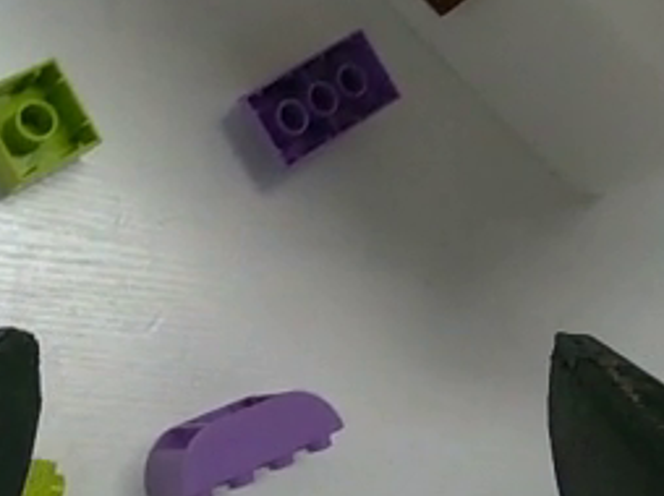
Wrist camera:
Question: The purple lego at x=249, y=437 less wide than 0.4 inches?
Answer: nope

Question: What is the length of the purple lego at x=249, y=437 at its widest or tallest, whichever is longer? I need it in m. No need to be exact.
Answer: 0.06

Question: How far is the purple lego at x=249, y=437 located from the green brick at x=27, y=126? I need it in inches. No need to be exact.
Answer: 5

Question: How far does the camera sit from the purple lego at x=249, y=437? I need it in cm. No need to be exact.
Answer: 34

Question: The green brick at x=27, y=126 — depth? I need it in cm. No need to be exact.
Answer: 34

